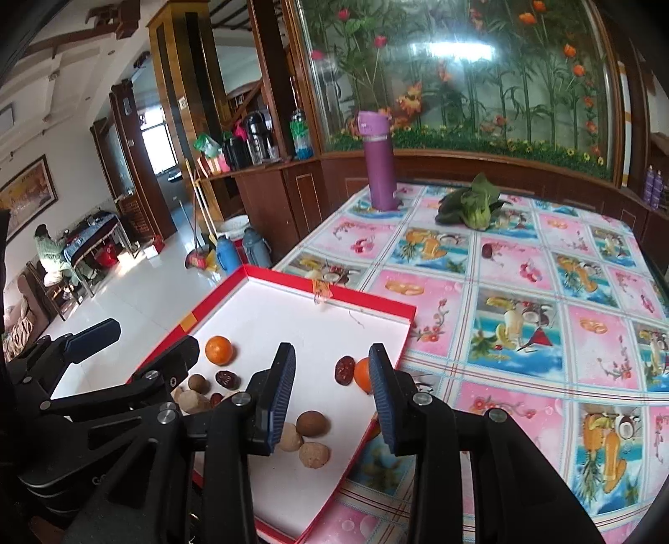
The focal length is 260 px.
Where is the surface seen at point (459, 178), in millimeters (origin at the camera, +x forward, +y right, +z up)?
(1109, 647, 524)

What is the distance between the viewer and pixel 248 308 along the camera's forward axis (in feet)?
1.12

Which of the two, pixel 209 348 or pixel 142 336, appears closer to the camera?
pixel 209 348

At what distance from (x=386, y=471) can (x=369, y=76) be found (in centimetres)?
153.3

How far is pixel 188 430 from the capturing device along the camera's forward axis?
0.06 meters

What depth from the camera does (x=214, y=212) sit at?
6.493 feet

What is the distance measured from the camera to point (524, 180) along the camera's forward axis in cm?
93.5

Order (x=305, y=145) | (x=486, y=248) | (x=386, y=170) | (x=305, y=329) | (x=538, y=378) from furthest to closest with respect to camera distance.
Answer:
(x=305, y=145), (x=386, y=170), (x=486, y=248), (x=305, y=329), (x=538, y=378)

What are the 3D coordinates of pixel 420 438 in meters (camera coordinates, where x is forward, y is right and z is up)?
(0.063, 0.026, -0.046)

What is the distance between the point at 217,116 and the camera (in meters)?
1.66

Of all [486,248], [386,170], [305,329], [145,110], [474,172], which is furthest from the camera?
[145,110]

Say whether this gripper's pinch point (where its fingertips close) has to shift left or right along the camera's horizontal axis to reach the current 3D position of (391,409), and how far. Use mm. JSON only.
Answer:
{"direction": "right", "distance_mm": 18}

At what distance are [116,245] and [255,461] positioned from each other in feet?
14.04

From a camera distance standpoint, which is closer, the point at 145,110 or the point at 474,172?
the point at 474,172

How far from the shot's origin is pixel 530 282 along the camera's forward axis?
0.962ft

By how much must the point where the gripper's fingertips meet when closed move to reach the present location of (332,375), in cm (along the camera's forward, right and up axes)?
(11.7, 0.0, -5.6)

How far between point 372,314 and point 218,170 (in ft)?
5.99

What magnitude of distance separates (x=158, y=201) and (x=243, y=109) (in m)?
2.12

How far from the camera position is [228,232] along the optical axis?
1.77m

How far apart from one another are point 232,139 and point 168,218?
2.34 meters

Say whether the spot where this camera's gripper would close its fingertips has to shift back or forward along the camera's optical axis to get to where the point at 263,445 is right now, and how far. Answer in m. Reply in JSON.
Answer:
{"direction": "back", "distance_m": 0.066}

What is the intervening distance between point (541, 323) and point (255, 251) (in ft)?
5.36

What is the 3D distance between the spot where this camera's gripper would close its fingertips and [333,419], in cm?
11.6

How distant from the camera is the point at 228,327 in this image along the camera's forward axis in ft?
1.03

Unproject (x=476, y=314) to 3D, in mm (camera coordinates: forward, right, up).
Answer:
(277, 177, -38)

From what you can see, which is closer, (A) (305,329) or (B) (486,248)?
(A) (305,329)

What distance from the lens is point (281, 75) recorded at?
121.4 cm
